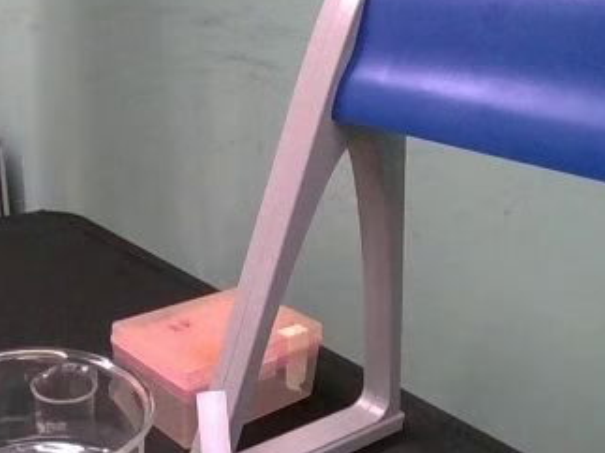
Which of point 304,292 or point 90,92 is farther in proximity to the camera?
point 90,92

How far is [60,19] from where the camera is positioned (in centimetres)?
141.2

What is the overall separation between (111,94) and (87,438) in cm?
111.2

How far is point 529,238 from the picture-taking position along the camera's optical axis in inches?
29.62

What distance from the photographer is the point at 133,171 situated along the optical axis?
1301mm

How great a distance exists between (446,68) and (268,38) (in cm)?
70.0

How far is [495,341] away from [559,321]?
78mm

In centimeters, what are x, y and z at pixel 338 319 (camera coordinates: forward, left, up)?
(97.1, -4.5, -12.2)

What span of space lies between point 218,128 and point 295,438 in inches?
28.85

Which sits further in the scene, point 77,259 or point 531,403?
point 531,403

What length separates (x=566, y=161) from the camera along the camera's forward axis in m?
0.28

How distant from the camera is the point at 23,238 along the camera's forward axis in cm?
75.8

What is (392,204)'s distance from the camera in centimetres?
40.7

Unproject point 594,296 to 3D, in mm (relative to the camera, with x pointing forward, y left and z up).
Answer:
(711, -267, -67)

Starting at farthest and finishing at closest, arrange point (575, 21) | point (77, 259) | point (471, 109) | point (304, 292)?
point (304, 292) > point (77, 259) > point (471, 109) > point (575, 21)

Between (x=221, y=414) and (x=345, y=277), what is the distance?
79.1cm

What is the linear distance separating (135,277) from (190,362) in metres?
0.27

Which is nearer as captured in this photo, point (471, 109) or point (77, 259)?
point (471, 109)

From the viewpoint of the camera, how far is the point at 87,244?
0.76 metres

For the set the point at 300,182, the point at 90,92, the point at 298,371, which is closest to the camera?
the point at 300,182

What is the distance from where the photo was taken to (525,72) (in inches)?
11.48

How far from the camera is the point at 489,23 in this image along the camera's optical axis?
303 millimetres

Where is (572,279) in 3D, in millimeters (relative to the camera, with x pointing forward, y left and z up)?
(726, -251, -52)
